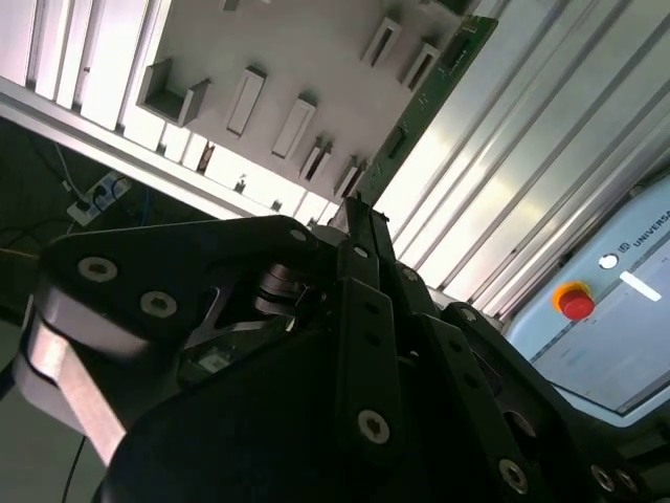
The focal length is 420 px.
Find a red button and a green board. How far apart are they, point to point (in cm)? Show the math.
Red button: pixel (577, 303), depth ~ 39.4 cm
Green board: pixel (424, 110), depth ~ 16.2 cm
Offset across the image ~ 22.5 cm
Depth offset = 39.4 - 16.2 = 23.2 cm
Total distance = sqrt(offset across the image**2 + depth offset**2) = sqrt(22.5**2 + 23.2**2) = 32.3 cm
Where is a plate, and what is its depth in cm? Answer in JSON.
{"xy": [305, 52], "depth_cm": 33.2}
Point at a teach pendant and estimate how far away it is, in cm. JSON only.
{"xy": [617, 326], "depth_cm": 43.3}
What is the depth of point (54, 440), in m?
1.44
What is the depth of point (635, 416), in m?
0.51
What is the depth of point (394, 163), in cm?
16.7
